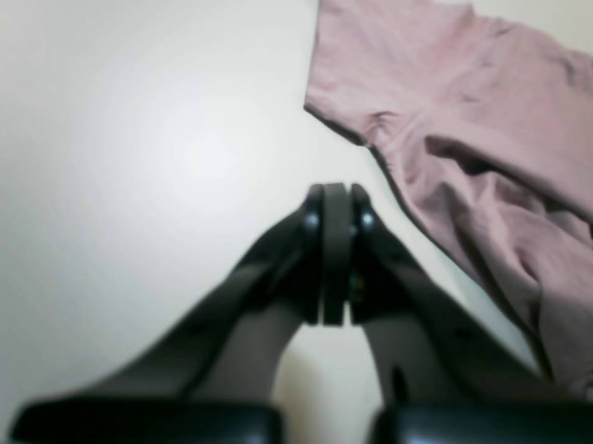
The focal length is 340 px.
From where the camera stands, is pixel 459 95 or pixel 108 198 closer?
pixel 108 198

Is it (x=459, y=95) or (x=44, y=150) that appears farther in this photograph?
(x=459, y=95)

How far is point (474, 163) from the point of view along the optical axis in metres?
0.279

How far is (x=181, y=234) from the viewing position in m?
0.209

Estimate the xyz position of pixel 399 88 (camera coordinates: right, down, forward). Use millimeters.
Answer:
(89, -114, 280)

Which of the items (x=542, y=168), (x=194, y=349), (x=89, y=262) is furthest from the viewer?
(x=542, y=168)

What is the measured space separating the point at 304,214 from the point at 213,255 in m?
0.123

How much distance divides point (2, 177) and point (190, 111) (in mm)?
108

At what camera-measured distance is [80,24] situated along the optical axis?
23.1cm

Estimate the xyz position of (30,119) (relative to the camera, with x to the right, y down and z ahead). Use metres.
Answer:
(-0.153, -0.059, 0.209)

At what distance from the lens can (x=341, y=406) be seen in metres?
0.201

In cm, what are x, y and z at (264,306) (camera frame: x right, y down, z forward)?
(-0.7, 1.9, 7.6)

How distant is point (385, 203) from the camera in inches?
9.82

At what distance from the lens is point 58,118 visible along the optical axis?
0.696 feet

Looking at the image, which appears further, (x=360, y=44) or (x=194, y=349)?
(x=360, y=44)

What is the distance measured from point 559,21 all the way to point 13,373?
1.926 feet

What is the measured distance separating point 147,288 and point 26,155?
0.333ft

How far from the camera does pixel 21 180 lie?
19.9cm

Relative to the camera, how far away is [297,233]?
95 mm

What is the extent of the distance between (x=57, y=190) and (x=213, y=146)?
3.53 inches

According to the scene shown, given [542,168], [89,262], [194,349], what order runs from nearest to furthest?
[194,349] → [89,262] → [542,168]

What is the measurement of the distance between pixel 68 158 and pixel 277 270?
0.185 m

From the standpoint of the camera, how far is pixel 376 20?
11.53 inches
